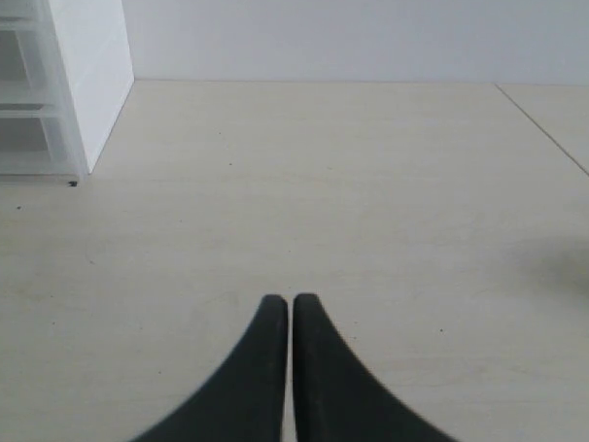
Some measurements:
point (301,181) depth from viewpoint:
47 centimeters
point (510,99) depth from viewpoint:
65 centimeters
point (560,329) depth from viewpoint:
34 centimeters
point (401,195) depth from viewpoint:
46 centimeters
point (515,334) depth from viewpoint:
34 centimeters
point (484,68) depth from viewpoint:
66 centimeters
